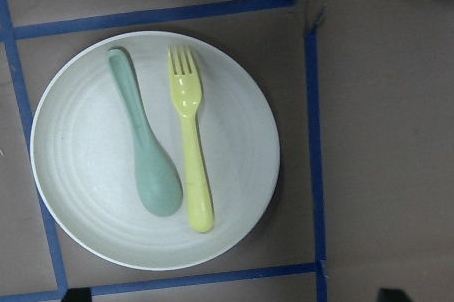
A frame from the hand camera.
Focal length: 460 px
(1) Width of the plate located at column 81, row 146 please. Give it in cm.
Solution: 20.5 cm
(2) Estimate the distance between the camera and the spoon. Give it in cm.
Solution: 39.7 cm
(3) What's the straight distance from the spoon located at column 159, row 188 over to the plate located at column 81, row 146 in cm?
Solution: 7.5 cm
